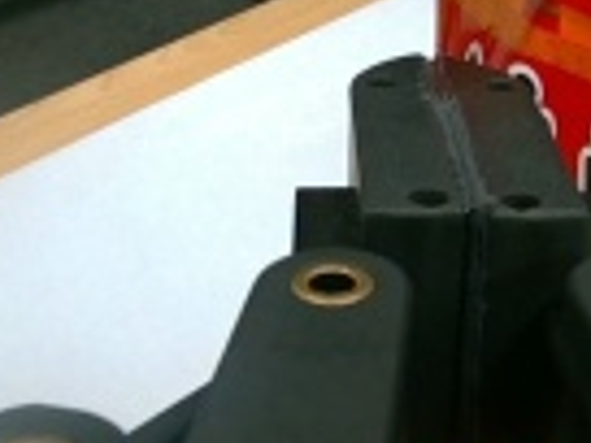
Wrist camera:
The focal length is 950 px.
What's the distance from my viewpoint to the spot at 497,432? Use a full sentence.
The spot at 497,432 appears at a camera distance of 8.9 cm.
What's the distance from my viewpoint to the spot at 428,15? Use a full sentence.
The spot at 428,15 appears at a camera distance of 59.1 cm.
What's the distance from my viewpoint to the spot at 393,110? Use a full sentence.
The spot at 393,110 appears at a camera distance of 10.9 cm.
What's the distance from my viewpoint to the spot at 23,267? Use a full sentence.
The spot at 23,267 appears at a camera distance of 44.4 cm.
